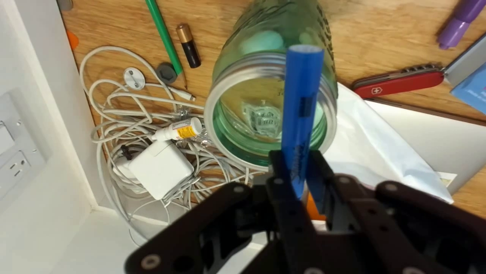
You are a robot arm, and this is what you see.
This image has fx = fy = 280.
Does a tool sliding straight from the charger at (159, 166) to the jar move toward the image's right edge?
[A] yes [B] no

[A]

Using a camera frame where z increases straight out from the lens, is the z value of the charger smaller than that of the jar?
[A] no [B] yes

[A]

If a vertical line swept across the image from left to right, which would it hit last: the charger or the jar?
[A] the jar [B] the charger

[A]

